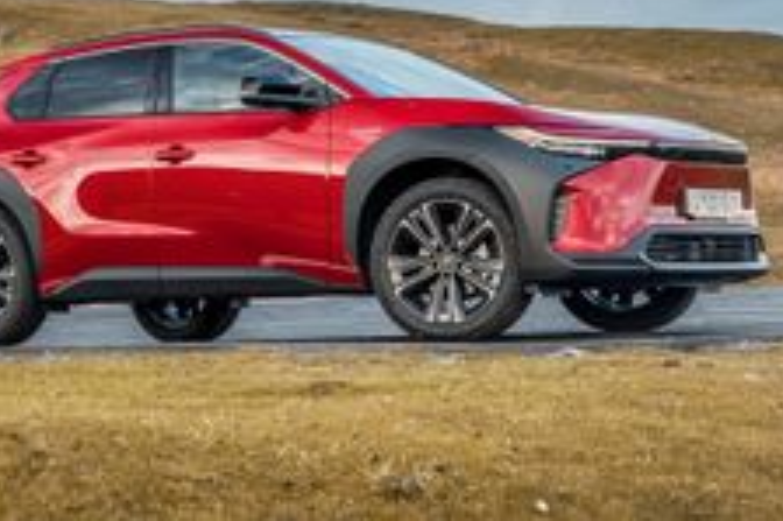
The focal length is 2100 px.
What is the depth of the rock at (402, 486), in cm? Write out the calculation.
Edge pixels: (374, 483), (429, 485)
Physical size ≈ 20.9 cm
Apparent size = √((429 − 374)² + (485 − 483)²) = 55 px
Depth = focal length × physical size ÷ apparent size = 2100 × 20.9 ÷ 55 = 798.0 cm
